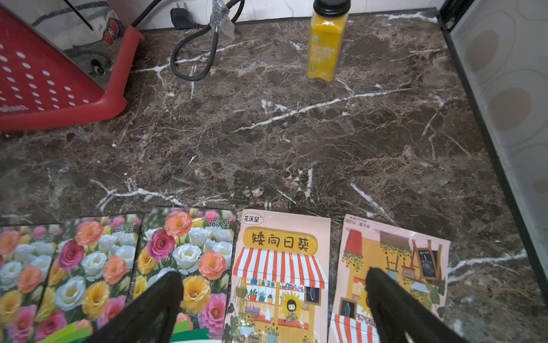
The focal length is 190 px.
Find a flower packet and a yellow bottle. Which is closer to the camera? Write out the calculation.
Flower packet: pixel (187, 239), depth ≈ 24.4 cm
Yellow bottle: pixel (330, 16), depth ≈ 22.2 cm
Depths: 22.2 < 24.4
Answer: yellow bottle
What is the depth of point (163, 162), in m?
0.29
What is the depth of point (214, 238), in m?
0.24
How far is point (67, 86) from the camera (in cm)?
25.3
